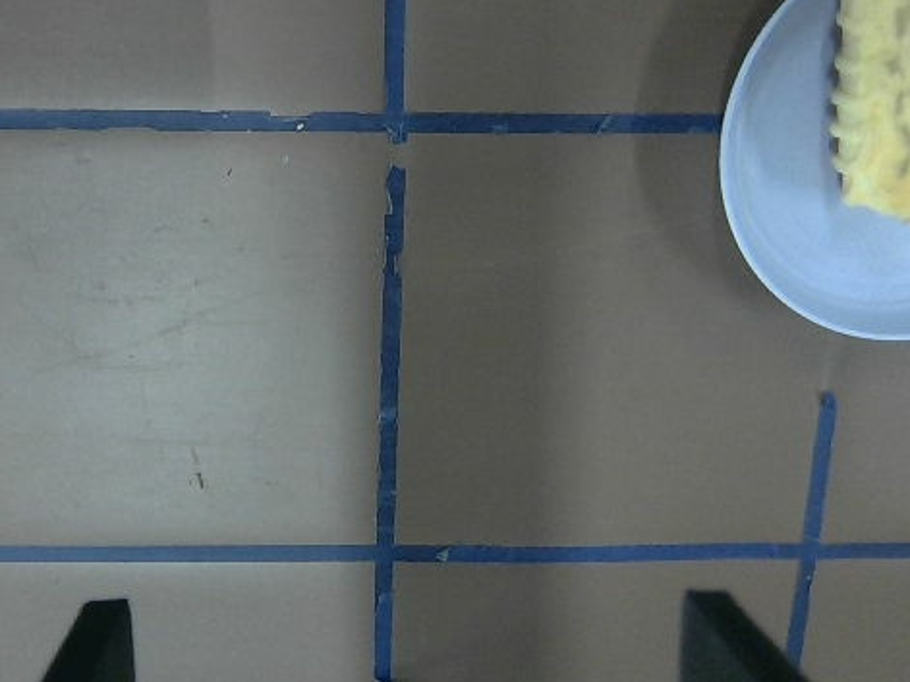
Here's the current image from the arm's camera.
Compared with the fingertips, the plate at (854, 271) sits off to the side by 0.258m to the right.
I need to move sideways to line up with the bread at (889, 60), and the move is 0.231m to the right.
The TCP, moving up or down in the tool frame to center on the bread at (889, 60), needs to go 0.133m up.
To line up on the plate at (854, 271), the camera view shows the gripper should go up.
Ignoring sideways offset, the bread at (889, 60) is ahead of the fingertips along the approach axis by 0.250m.
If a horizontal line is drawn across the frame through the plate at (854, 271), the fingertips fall below it.
